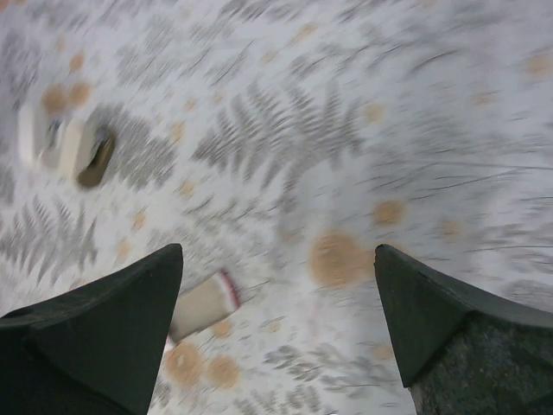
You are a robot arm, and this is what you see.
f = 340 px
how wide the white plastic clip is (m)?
0.059
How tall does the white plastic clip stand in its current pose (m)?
0.039
